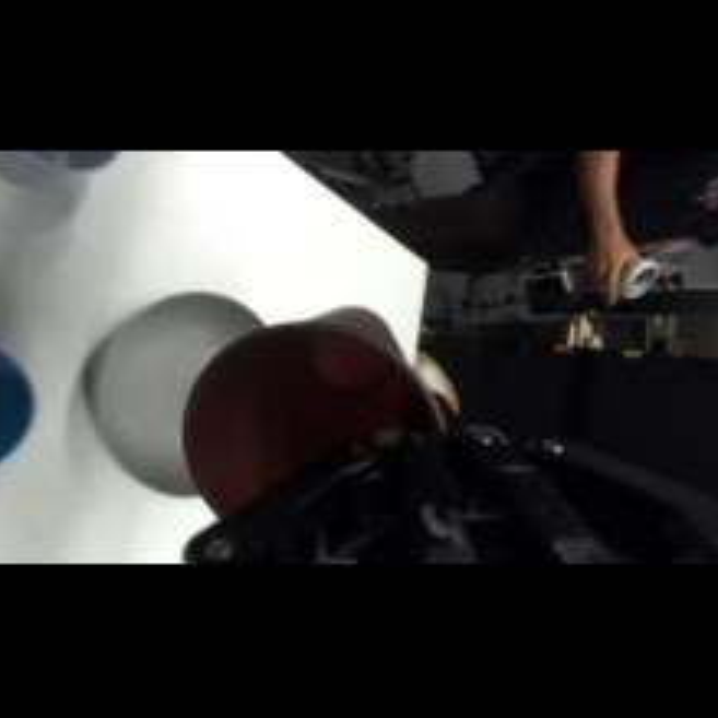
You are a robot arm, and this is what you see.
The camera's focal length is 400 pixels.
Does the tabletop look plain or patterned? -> Plain
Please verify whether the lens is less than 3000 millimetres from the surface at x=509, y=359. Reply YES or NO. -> YES
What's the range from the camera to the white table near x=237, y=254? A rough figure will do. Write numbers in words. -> four hundred twenty-eight millimetres
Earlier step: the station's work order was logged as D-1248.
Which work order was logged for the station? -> D-1248
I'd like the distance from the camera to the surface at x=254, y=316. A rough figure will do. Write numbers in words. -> three hundred eighty millimetres
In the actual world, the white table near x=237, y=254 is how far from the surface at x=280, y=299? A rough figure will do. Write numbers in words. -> seventy-two millimetres
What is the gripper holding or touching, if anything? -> The gripper appears to be holding a dark reddish cup-like container.
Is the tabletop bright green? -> No, it's white
